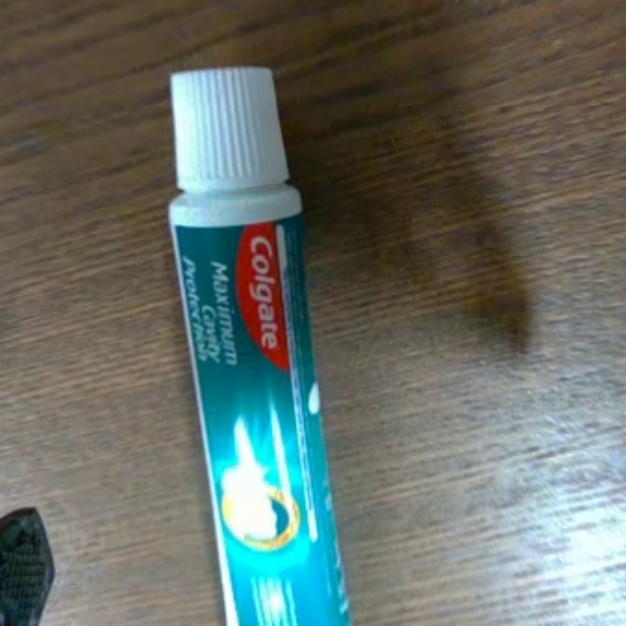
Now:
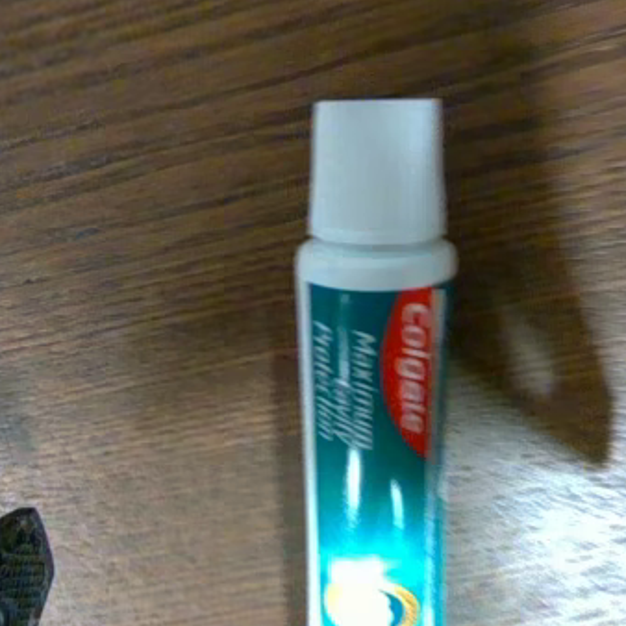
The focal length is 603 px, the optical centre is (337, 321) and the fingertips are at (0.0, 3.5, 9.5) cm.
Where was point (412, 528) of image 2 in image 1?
[283, 436]
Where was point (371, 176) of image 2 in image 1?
[217, 133]
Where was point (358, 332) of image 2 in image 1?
[214, 263]
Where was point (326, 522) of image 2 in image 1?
[212, 435]
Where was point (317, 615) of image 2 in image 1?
[219, 528]
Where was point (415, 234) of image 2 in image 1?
[259, 178]
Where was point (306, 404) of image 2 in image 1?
[188, 332]
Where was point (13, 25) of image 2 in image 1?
out of view
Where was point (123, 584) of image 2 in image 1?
[62, 516]
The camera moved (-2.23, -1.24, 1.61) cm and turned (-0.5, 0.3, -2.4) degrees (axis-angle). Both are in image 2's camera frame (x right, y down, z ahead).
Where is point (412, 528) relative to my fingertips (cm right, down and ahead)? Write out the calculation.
Match in image 1: (283, 436)
Lens distortion: small
Corrected for the turn = (283, 436) rotated by (0.5, -0.3, 2.4) degrees = (275, 428)
Shift in x = 275 - 412 = -137 px
Pixels from centre = 275 - 337 = -62 px
Depth = (focal length · move right - pixels from centre · move ahead) / shift = (603 · (-2.23) - (-62) · 1.61) / (-137) = (-1344.69 - (-99.82)) / (-137) = -1244.87 / (-137) = 9.1 cm
Right of the camera = (x - centre x) · depth / focal length = (412 - 337) · 9.1 / 603 = 1.1 cm
Down from the camera = (y - centre y) · depth / focal length = (528 - 321) · 9.1 / 603 = 3.1 cm
From the fingertips = (right, down, depth) - fingertips = (1.1, 3.1, 9.1) - (0.0, 3.5, 9.5) = (1.1, -0.4, -0.4) cm
Between the fingers? yes
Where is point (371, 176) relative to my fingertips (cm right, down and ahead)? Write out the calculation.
Match in image 1: (217, 133)
Lens distortion: small
Corrected for the turn = (217, 133) rotated by (0.5, -0.3, 2.4) degrees = (221, 122)
Shift in x = 221 - 371 = -150 px
Pixels from centre = 221 - 337 = -116 px
Depth = (focal length · move right - pixels from centre · move ahead) / shift = (603 · (-2.23) - (-116) · 1.61) / (-150) = (-1344.69 - (-186.76)) / (-150) = -1157.93 / (-150) = 7.7 cm
Right of the camera = (x - centre x) · depth / focal length = (371 - 337) · 7.7 / 603 = 0.4 cm
Down from the camera = (y - centre y) · depth / focal length = (176 - 321) · 7.7 / 603 = -1.9 cm
From the fingertips = (right, down, depth) - fingertips = (0.4, -1.9, 7.7) - (0.0, 3.5, 9.5) = (0.4, -5.4, -1.8) cm
Between the fingers? no
